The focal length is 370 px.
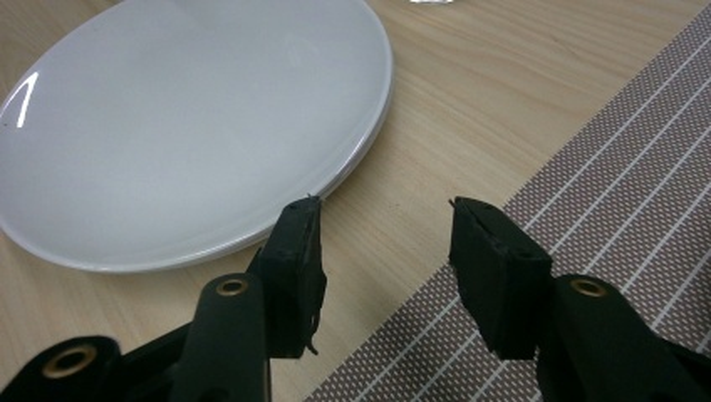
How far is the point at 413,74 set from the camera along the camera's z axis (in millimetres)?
199

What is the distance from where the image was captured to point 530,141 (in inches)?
6.58

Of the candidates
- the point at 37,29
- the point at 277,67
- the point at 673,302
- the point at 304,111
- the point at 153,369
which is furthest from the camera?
the point at 37,29

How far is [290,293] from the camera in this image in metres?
0.069

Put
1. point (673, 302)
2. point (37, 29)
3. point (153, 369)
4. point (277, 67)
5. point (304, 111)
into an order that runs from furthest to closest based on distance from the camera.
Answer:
1. point (37, 29)
2. point (277, 67)
3. point (304, 111)
4. point (673, 302)
5. point (153, 369)

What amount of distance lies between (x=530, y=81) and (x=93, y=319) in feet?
0.754

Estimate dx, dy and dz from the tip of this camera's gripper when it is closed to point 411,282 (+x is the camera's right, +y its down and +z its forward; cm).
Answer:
(1.3, 2.5, 2.9)

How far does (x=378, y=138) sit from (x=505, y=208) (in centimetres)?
6.7

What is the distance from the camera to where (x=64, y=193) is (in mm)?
169

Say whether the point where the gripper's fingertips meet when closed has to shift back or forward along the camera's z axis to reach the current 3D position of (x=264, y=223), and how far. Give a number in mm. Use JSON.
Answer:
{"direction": "forward", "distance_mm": 21}

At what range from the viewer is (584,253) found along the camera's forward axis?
0.138 m

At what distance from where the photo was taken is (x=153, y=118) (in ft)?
0.654

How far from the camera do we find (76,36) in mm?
216

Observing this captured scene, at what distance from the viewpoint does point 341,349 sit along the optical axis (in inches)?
5.19

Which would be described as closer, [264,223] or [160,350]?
[160,350]

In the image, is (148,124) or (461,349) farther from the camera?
(148,124)

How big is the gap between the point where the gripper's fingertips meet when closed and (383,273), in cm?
3.9

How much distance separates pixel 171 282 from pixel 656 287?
0.613 feet

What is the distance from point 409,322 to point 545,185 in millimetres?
83

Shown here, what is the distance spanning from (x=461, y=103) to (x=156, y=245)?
0.155 meters

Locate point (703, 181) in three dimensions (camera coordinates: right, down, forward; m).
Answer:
(0.142, -0.008, 0.147)

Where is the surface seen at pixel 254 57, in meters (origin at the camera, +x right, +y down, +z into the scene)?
(-0.059, -0.084, 0.214)

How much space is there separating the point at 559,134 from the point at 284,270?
0.500ft

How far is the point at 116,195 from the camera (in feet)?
0.566

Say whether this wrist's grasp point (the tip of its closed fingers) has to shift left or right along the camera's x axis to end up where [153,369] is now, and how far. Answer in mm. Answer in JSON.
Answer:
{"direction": "left", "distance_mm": 43}

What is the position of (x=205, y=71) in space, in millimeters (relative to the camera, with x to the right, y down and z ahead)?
(-88, -76, 214)

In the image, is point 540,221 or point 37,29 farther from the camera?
point 37,29
